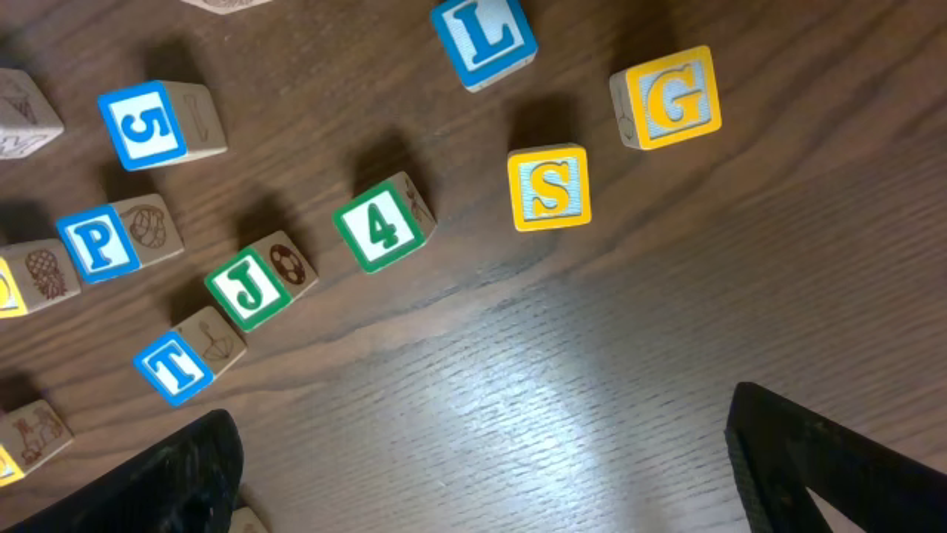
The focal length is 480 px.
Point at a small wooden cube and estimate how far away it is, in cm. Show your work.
Position in the image: (31, 125)
Edges: (31, 80), (31, 153)
Apparent size = 153 - 80 = 73 px
Physical size: about 3.3 cm
Depth = focal length * physical size / apparent size = 480 * 3.3 / 73 = 21.7 cm
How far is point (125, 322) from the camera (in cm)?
25.1
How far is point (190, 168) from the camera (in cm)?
22.5
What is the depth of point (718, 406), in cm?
23.9
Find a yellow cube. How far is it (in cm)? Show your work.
Position in the image: (666, 98)
Edges: (655, 60), (679, 141)
Apparent size = sqrt((679 - 655)^2 + (141 - 60)^2) = 84 px
Physical size: about 3.0 cm
Depth = focal length * physical size / apparent size = 480 * 3.0 / 84 = 17.1 cm
